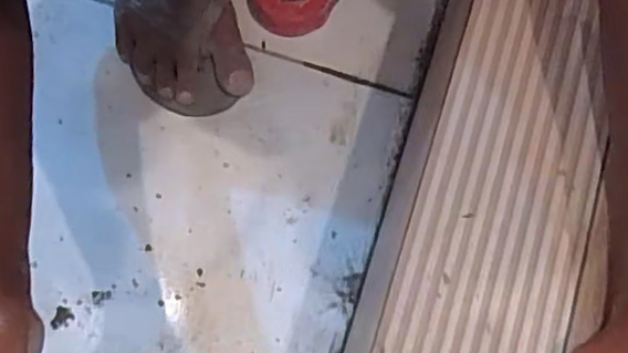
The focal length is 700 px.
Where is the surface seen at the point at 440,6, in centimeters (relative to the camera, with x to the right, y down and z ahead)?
(12.0, -16.2, 65.2)

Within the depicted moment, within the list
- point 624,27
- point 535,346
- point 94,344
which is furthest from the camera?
point 94,344

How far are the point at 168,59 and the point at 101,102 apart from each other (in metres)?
0.08

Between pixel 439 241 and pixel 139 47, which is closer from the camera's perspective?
pixel 439 241

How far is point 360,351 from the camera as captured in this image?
0.58m

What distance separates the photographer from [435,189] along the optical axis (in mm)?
412

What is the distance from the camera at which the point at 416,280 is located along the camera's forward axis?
1.316ft

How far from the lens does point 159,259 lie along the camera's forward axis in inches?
23.23

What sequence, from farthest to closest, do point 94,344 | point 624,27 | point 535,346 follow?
point 94,344
point 535,346
point 624,27

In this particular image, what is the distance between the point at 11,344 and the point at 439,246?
228 mm

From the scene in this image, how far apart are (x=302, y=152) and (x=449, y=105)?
215 mm

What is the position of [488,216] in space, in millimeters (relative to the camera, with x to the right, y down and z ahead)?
(101, 22, 410)

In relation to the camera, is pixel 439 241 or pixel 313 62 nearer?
pixel 439 241

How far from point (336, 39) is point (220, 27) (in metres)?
0.11

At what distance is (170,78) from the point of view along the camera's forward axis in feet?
1.96

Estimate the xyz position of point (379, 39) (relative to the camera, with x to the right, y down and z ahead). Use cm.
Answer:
(6.1, -12.8, 64.2)

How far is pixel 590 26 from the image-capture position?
438mm

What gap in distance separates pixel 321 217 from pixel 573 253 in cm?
24.4

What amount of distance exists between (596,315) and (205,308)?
1.015ft

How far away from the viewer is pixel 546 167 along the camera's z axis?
1.374 feet

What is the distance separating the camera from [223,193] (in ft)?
1.98

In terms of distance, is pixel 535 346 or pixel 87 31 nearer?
pixel 535 346

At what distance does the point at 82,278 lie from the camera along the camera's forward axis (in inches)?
22.92
